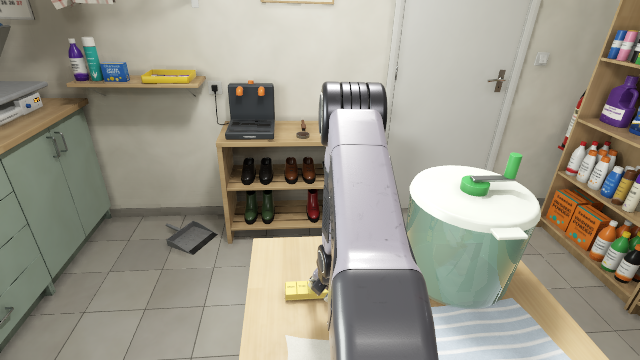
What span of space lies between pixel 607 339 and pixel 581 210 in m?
0.809

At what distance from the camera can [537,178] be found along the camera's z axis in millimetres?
2791

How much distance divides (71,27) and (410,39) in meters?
1.982

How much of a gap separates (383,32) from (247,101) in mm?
939

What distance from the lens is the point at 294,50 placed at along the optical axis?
2.177m

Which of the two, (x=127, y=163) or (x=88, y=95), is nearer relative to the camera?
(x=88, y=95)

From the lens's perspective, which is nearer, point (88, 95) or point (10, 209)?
point (10, 209)

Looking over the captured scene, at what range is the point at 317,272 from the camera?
706 mm

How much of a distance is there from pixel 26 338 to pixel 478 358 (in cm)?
202.3

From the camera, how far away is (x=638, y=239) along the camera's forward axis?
2.002 metres

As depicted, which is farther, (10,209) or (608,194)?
(608,194)

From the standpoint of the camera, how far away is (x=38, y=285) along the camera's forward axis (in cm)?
178.9

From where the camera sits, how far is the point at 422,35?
2.201 m

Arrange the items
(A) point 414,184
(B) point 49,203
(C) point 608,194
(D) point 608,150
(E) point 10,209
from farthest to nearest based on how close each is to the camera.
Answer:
(D) point 608,150 → (C) point 608,194 → (B) point 49,203 → (E) point 10,209 → (A) point 414,184

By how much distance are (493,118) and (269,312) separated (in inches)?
90.97

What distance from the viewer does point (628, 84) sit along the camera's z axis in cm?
204.0

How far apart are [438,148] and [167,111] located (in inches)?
74.06

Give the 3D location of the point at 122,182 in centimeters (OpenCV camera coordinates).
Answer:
(-138.4, 1.8, 248.2)

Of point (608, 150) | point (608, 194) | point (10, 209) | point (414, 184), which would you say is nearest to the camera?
point (414, 184)

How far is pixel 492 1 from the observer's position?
7.040 ft

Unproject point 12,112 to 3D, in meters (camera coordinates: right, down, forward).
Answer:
(-1.550, -0.340, 1.785)

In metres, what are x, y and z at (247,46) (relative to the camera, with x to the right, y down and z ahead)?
(-0.438, -0.807, 2.141)

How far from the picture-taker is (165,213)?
2618 mm
